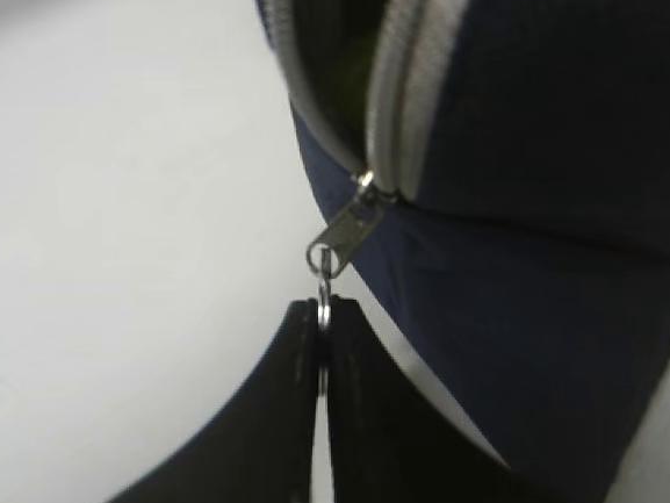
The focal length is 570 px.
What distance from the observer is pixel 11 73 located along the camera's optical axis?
0.318m

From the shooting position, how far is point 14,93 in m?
0.306

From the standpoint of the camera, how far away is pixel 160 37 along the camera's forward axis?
322 mm

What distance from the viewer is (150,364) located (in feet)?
0.650

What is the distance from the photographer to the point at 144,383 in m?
0.194

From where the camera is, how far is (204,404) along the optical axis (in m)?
0.187

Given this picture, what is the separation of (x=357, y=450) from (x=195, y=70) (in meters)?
0.270

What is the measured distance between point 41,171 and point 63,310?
0.085m

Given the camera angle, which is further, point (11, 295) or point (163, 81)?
point (163, 81)

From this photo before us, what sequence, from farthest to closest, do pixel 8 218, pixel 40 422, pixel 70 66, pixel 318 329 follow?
pixel 70 66, pixel 8 218, pixel 40 422, pixel 318 329

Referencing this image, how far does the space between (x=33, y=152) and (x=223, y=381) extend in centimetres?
16.4

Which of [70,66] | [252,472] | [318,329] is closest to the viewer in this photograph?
[252,472]

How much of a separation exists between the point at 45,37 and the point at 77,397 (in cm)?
24.4

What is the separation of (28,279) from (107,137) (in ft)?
0.268

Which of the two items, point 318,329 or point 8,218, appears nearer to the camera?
point 318,329

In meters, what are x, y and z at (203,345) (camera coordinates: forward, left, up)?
(0.199, 0.046, -0.033)

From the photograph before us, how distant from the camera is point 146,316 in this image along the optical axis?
20.9cm

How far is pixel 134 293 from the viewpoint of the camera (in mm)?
216

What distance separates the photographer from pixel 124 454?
181 millimetres

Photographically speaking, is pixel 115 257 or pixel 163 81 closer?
pixel 115 257

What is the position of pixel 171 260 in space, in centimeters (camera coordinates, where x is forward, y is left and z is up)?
(22.3, 6.4, -0.4)

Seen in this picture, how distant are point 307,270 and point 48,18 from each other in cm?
26.7

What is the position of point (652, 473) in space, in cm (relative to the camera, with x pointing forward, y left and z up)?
(16.2, -8.7, -6.1)
